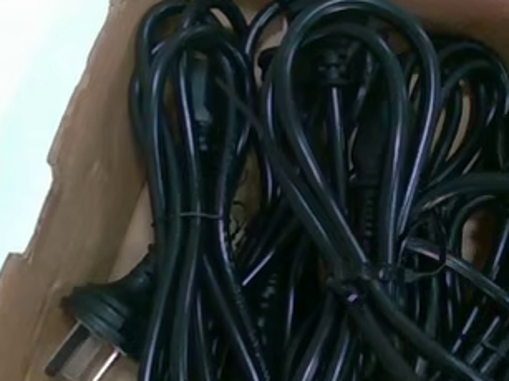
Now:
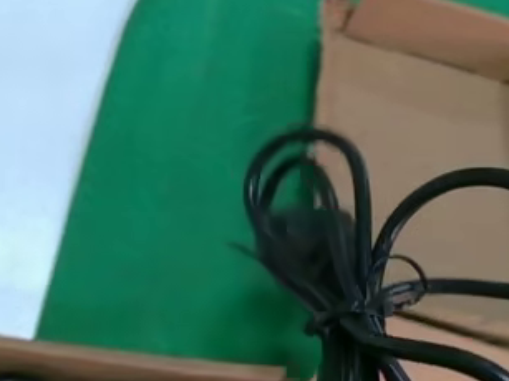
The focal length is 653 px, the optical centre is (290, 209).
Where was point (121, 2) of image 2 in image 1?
out of view
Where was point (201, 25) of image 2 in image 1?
out of view
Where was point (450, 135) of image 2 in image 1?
out of view
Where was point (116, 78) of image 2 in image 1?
out of view
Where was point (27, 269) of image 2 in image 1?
out of view
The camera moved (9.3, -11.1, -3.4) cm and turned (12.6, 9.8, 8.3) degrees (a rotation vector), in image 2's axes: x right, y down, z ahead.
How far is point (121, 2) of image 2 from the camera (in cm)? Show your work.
In image 1: out of view, so can't triangulate
Depth by eye ~ 47.9 cm
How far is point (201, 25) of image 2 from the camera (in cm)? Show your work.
In image 1: out of view, so can't triangulate
Depth by eye ~ 47.6 cm
